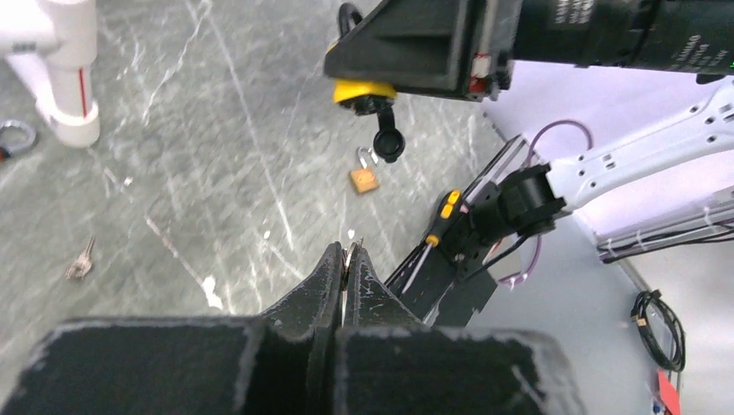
Input: From the camera, how far is the padlock near (364,180)? No need to be exact.
Output: approximately 497 mm
Input: Quick one: depth of the key near (348,260)? No need to be exact.
Output: approximately 124 mm
Input: How much is the distance from the key near (348,260) to the padlock near (364,180)? No need to be exact.
Output: approximately 377 mm
